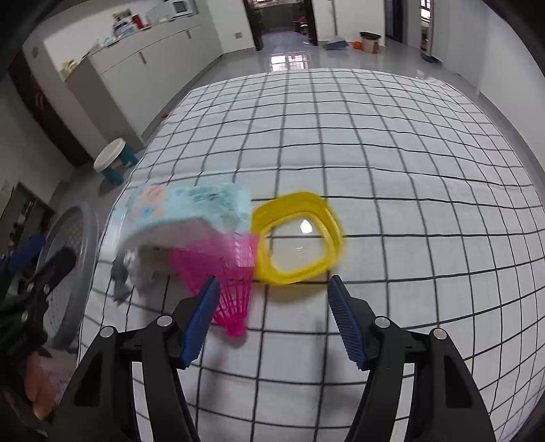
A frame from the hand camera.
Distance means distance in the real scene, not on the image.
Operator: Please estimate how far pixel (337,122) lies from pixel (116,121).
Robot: About 1.430 m
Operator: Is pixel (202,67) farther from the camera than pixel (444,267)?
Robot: Yes
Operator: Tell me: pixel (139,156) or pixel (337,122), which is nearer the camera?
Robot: Pixel (337,122)
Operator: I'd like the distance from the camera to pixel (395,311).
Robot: About 0.130 m
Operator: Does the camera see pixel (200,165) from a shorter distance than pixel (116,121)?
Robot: Yes
